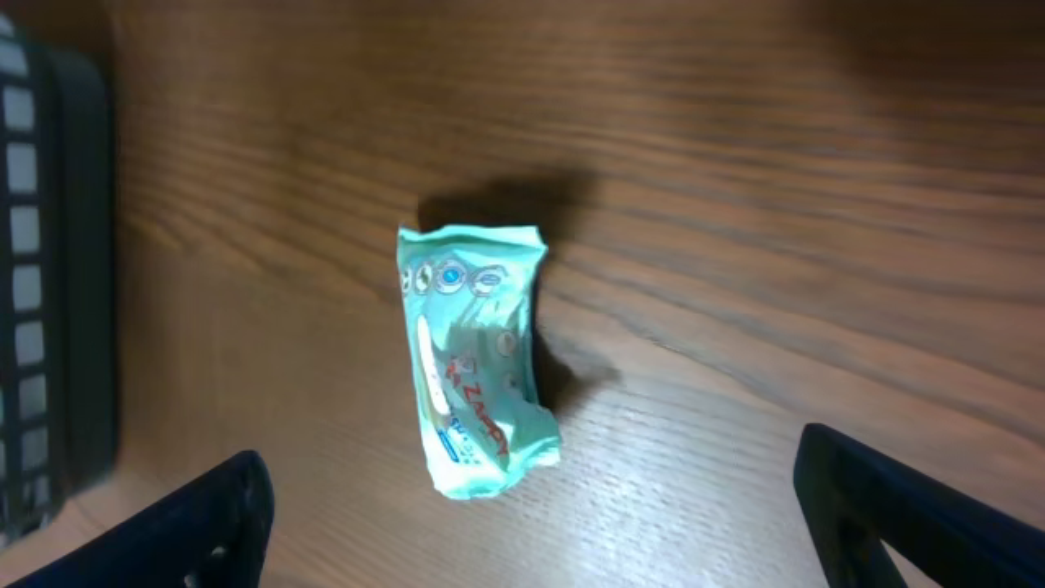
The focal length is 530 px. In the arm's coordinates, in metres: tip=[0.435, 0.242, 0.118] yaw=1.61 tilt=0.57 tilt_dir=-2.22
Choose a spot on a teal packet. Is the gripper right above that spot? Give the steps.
Teal packet: pixel (492, 438)
Going straight down, the gripper lands at: (661, 359)
Error right in the image: about -0.053 m
Error up in the image: about -0.028 m
Image right, in the arm's axes = (cos(yaw), sin(yaw)) = (cos(1.61), sin(1.61)) = (-0.039, 0.999)
Image up, in the arm's axes = (-sin(yaw), cos(yaw)) = (-0.999, -0.039)
Move = error right * image right + error up * image up = -0.053 * (-0.039, 0.999) + (-0.028) * (-0.999, -0.039) = (0.030, -0.052) m
Goal = tip + move = (0.435, 0.242) + (0.030, -0.052) = (0.465, 0.190) m
Length of the move = sqrt(0.030^2 + (-0.052)^2) = 0.060 m
Lined up (within 0.02 m)? 0.060 >= 0.02, so no
